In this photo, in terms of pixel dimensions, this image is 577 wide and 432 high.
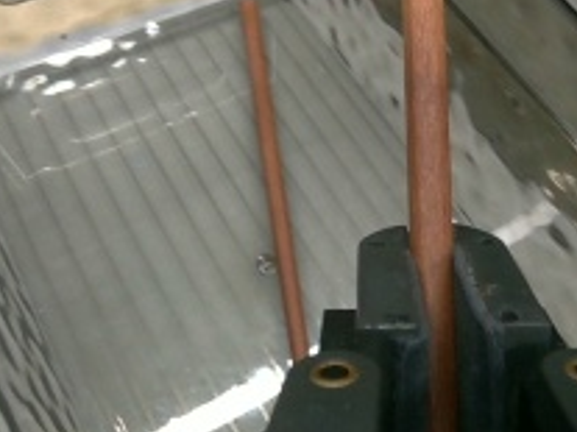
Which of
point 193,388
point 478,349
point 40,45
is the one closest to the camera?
point 478,349

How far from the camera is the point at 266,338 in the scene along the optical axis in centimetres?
20.6

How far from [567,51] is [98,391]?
0.184 m

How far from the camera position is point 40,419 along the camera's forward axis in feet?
0.522

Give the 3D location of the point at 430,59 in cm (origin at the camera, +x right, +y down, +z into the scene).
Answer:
(2.6, -2.9, 10.9)

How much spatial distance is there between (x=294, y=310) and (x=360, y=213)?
4.8cm

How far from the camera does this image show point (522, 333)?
0.239 feet

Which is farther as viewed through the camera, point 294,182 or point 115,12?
point 115,12

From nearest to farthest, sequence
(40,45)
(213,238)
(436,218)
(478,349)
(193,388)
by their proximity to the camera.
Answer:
(478,349) → (436,218) → (193,388) → (213,238) → (40,45)

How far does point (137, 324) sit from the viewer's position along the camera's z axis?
210 millimetres

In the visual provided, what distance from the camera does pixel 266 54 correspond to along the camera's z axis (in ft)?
0.881

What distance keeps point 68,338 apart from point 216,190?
0.072 meters

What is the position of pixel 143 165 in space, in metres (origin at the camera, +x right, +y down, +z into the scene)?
(-0.054, -0.019, 0.242)

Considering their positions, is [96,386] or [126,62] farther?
[126,62]

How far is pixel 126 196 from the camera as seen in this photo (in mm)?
235

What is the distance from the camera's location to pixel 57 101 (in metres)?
0.257

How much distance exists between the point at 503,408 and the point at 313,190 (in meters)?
0.165

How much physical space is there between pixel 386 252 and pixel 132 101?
0.599 feet

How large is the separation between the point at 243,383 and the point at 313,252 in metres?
0.053

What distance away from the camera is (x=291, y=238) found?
0.223 m

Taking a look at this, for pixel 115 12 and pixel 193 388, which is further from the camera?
pixel 115 12

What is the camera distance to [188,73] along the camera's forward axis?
265mm

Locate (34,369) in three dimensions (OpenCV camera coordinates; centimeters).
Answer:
(-7.1, 4.4, 18.1)
